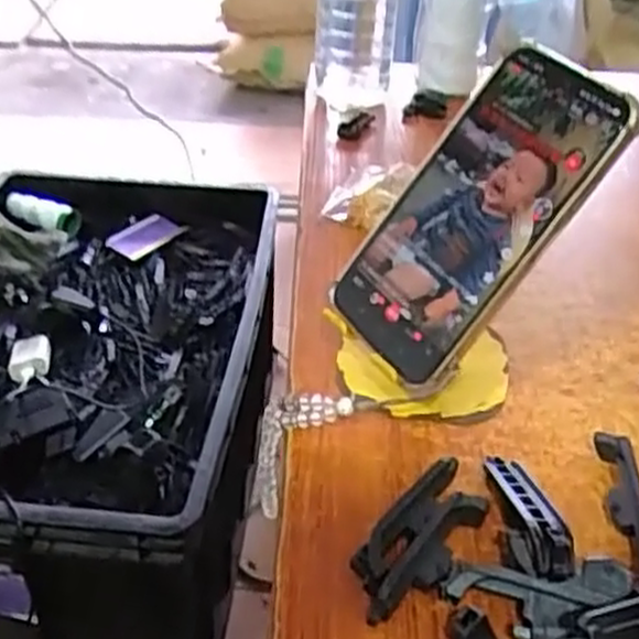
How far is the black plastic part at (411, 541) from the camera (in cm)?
35.1
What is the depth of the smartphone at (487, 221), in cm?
40.5
